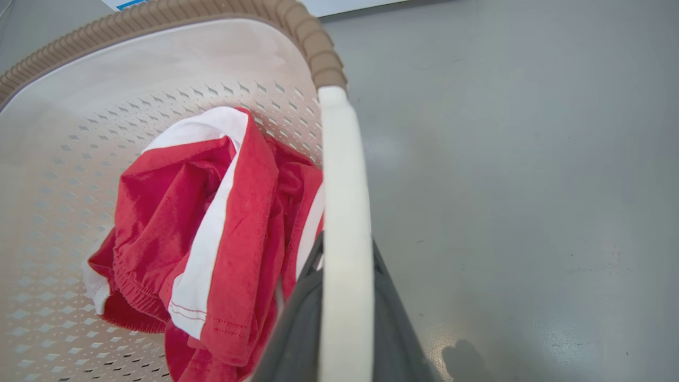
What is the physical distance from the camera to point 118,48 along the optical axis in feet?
0.436

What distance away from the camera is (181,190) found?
0.552ft

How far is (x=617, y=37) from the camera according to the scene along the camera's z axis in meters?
0.285

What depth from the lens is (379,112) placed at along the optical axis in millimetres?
310

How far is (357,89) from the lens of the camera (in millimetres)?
338

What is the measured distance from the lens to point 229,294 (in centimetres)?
13.1

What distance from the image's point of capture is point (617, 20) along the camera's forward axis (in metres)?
0.296

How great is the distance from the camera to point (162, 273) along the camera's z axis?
162 millimetres

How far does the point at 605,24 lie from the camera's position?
0.969 feet
